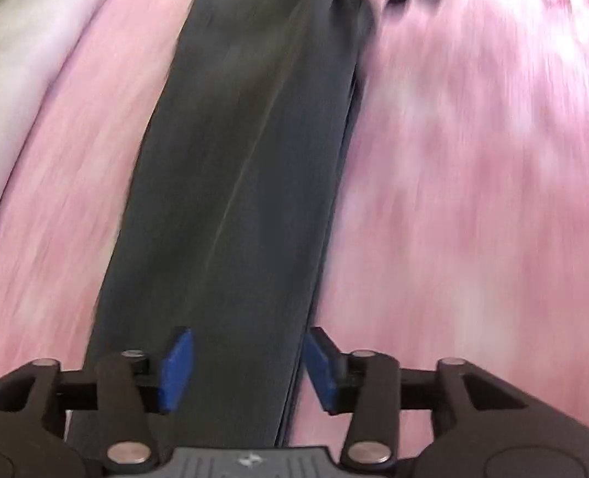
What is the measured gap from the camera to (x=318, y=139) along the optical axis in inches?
11.42

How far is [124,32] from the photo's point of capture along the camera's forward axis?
24.79 inches

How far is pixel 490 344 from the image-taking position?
0.665 ft

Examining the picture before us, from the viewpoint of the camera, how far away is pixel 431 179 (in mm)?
271

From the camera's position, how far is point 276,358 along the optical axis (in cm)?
23.3

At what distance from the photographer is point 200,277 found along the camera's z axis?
10.59 inches

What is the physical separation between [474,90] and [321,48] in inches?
5.15

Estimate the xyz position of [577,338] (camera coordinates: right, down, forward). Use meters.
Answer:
(0.157, 0.054, 0.181)

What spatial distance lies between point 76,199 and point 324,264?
1.044 ft

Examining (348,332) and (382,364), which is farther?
(348,332)

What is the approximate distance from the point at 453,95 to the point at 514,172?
86mm

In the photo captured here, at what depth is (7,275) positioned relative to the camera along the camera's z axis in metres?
0.418

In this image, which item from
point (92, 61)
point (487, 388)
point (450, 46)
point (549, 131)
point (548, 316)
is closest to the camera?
point (487, 388)

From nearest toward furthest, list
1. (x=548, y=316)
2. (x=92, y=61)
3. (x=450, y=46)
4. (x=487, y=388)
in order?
(x=487, y=388)
(x=548, y=316)
(x=450, y=46)
(x=92, y=61)

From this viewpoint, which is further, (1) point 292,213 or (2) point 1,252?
(2) point 1,252

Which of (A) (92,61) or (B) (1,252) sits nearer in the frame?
(B) (1,252)

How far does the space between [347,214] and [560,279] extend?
0.148m

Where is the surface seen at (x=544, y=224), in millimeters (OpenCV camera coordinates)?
(156, -9, 220)

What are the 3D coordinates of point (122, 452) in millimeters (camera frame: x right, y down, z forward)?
(-28, 36, 58)

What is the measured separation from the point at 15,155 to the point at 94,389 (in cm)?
60.9

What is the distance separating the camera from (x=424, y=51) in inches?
12.73

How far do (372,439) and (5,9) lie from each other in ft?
3.575

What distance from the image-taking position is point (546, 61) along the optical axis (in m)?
0.269
